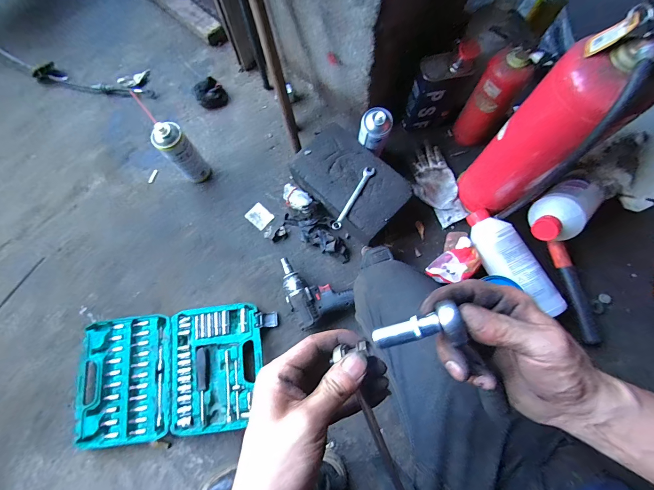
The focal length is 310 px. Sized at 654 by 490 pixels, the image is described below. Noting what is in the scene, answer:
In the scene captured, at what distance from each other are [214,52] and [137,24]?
0.300 m

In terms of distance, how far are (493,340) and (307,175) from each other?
1.790 ft

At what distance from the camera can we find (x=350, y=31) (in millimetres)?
570

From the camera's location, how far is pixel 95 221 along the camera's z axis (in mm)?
787

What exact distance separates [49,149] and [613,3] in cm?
160.4

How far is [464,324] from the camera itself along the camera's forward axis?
217 millimetres

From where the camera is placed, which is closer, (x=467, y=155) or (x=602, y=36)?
(x=602, y=36)

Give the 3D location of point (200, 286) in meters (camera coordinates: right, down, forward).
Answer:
(-0.302, 0.099, 0.736)

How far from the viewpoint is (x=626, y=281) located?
0.716 m

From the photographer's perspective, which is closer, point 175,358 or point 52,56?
point 175,358

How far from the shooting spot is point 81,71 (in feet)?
3.053

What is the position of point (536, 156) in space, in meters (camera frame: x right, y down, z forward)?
(0.359, -0.151, 0.530)

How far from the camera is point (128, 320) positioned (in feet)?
2.292

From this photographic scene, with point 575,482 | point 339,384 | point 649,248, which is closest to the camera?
point 339,384

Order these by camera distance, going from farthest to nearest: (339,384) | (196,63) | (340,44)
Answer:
(196,63)
(340,44)
(339,384)

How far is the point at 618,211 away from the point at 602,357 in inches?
13.04

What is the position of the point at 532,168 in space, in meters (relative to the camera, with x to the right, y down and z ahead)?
(0.368, -0.138, 0.554)

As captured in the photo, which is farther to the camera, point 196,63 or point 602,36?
point 196,63

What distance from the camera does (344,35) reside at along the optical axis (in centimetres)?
59.0

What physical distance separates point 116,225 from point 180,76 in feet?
1.532

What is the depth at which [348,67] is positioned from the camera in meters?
0.647

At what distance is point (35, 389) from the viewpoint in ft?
2.250

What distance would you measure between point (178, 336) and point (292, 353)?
54.0 cm
